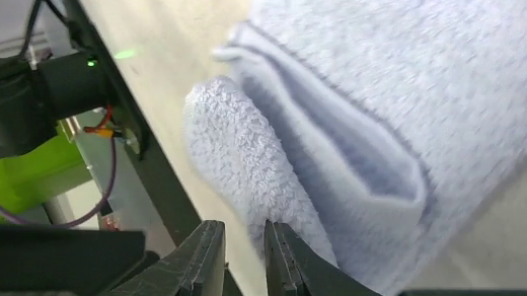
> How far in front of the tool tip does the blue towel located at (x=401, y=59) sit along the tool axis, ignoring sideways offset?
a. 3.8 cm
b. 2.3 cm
b. 2.3 cm
